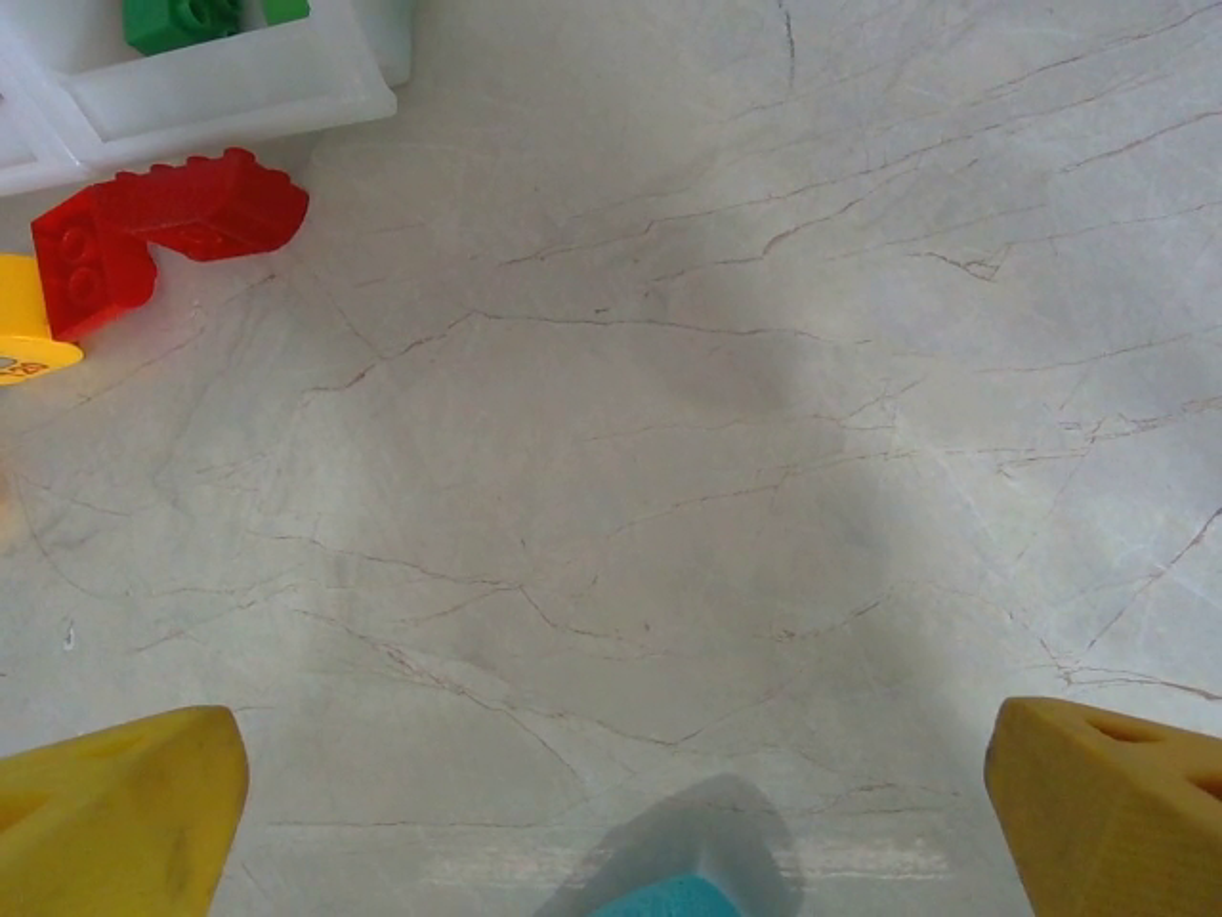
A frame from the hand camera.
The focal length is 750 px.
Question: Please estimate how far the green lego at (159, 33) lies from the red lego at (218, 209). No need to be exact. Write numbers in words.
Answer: Seven centimetres

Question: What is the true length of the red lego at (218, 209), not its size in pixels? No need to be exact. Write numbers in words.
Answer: Six centimetres

